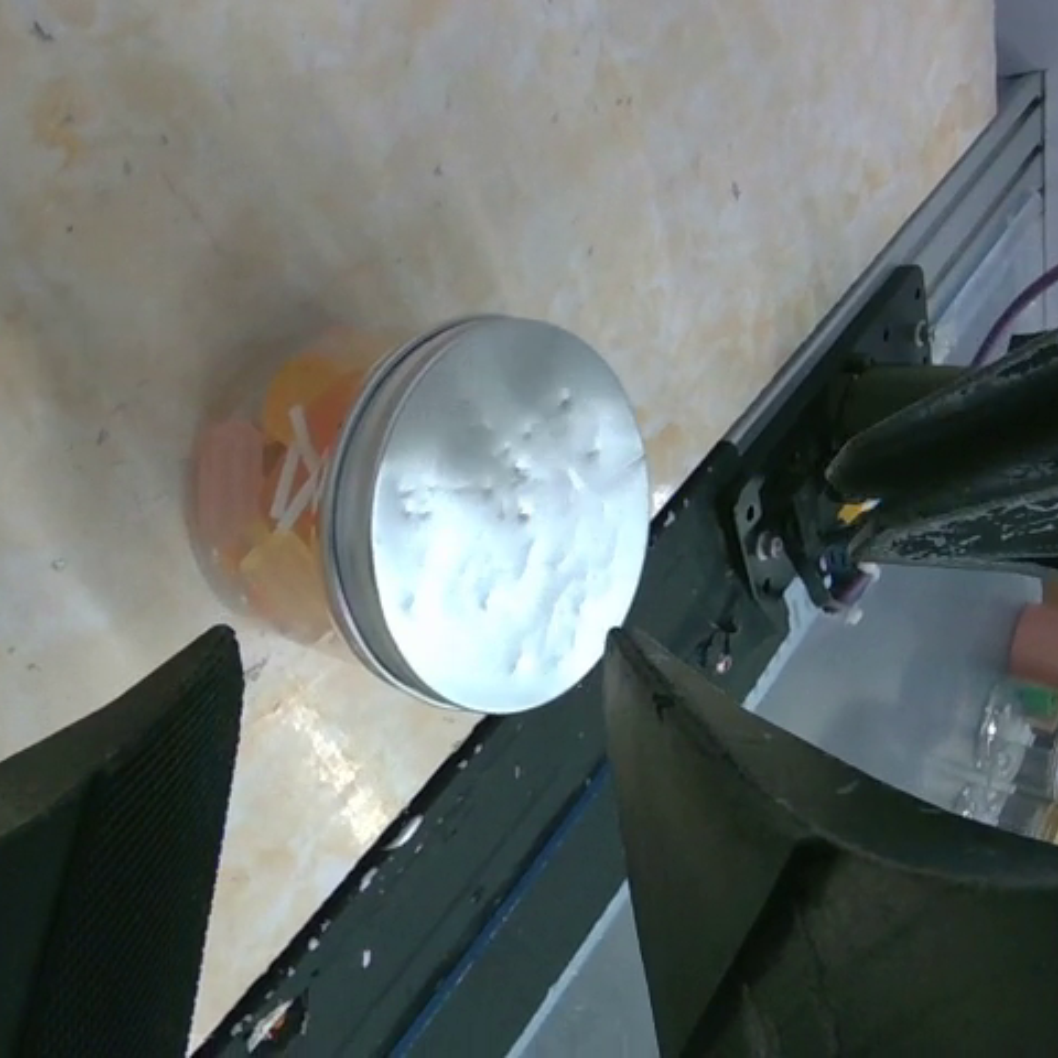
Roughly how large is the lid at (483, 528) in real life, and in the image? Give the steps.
Real size: about 7.7 cm
Edge pixels: (448, 705), (525, 320)
Size in the image = sqrt((525 - 448)^2 + (705 - 320)^2) = 393 px
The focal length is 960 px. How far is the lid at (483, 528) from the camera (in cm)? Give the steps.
Depth = focal length * real size / size in the image = 960 * 7.7 / 393 = 18.8 cm
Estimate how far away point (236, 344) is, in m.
0.224
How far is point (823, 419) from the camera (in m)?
0.420
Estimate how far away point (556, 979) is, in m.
0.364
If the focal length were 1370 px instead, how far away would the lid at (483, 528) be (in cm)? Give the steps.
Depth = focal length * real size / size in the image = 1370 * 7.7 / 393 = 26.8 cm
